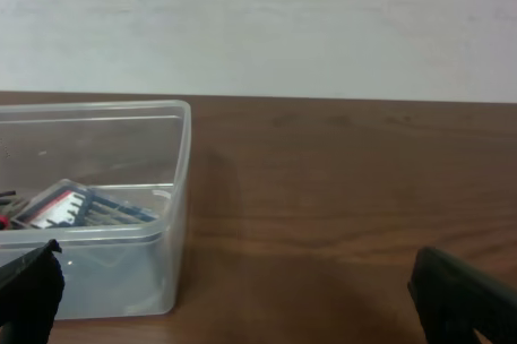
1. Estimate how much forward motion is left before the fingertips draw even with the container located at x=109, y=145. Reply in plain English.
In the gripper's forward direction, the gap from the tips to the container measures 27.8 cm.
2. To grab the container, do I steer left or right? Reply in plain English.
Relative to the gripper, the container is on the left.
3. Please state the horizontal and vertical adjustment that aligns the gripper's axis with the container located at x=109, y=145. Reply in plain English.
In the gripper's own frame, pointing the fingers straight at the container located at x=109, y=145 calls for a shift of 13.3 cm to the left and 9.1 cm down.
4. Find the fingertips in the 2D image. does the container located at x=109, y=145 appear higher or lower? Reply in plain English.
The container located at x=109, y=145 is higher in the 2D image.
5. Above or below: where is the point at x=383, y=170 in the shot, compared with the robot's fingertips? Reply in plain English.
The point at x=383, y=170 appears above the robot's fingertips in the shot.
